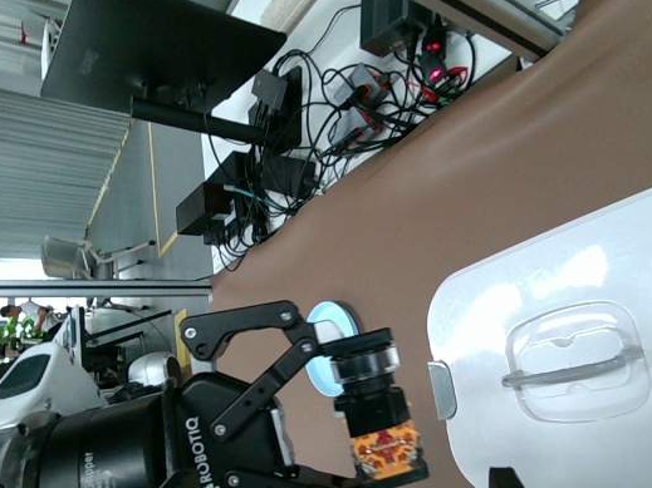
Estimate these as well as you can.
- Going by the photo, to move the lid @ (637, 373) to where the switch @ (387, 450) is, would you go right or left?
- Left.
- With respect to the picture, does the switch @ (387, 450) head down or up to reach the lid @ (637, 373)?
- Up.
- Does 30 cm of forward motion undershoot the lid @ (637, 373), in terms of where the gripper's fingertips end up?
- No.
